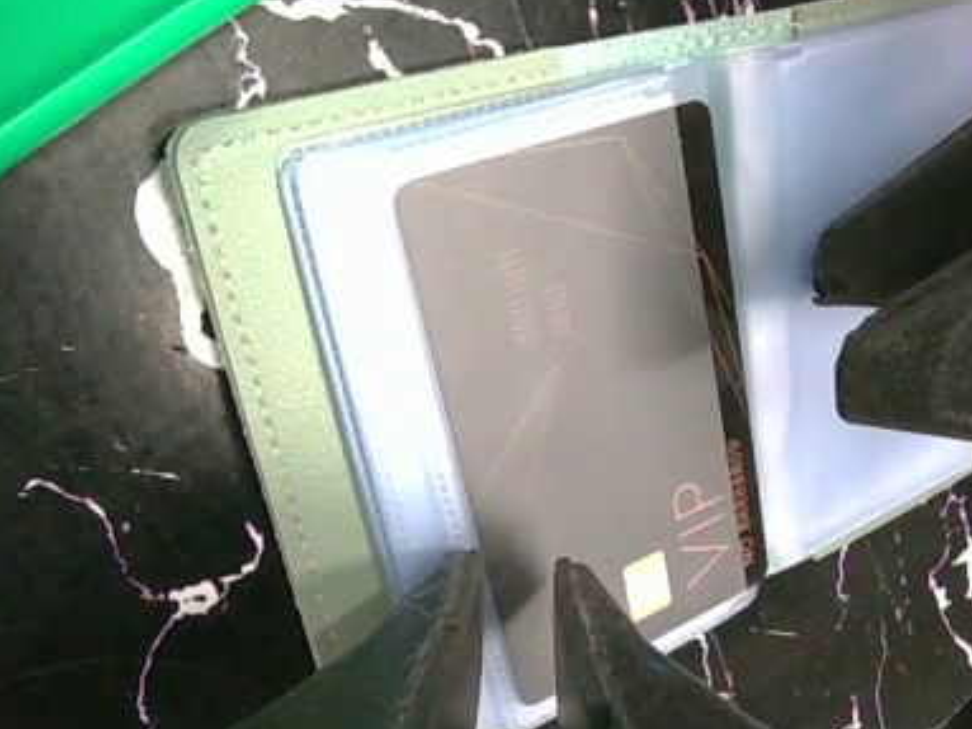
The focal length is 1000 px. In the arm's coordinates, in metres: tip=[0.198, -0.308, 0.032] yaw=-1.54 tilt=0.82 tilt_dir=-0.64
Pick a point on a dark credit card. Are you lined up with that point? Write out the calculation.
Dark credit card: pixel (572, 267)
Spot straight below the gripper: (502, 574)
Offset right in the image ~ 0.010 m
Offset up in the image ~ 0.046 m
Image right, in the arm's axes = (cos(yaw), sin(yaw)) = (cos(-1.54), sin(-1.54)) = (0.031, -1.000)
Image up, in the arm's axes = (-sin(yaw), cos(yaw)) = (1.000, 0.031)
Move = offset right * image right + offset up * image up = 0.010 * (0.031, -1.000) + 0.046 * (1.000, 0.031) = (0.046, -0.009) m
Goal = tip + move = (0.198, -0.308) + (0.046, -0.009) = (0.244, -0.317) m
Length of the move = sqrt(0.046**2 + (-0.009)**2) = 0.047 m
Lined up (within 0.02 m)? 0.047 >= 0.02, so no
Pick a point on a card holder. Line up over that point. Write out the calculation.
Card holder: pixel (826, 97)
Spot straight below the gripper: (502, 574)
Offset right in the image ~ 0.060 m
Offset up in the image ~ 0.072 m
Image right, in the arm's axes = (cos(yaw), sin(yaw)) = (cos(-1.54), sin(-1.54)) = (0.031, -1.000)
Image up, in the arm's axes = (-sin(yaw), cos(yaw)) = (1.000, 0.031)
Move = offset right * image right + offset up * image up = 0.060 * (0.031, -1.000) + 0.072 * (1.000, 0.031) = (0.074, -0.058) m
Goal = tip + move = (0.198, -0.308) + (0.074, -0.058) = (0.272, -0.366) m
Length of the move = sqrt(0.074**2 + (-0.058)**2) = 0.094 m
Lined up before moving (within 0.02 m)? 0.094 >= 0.02, so no
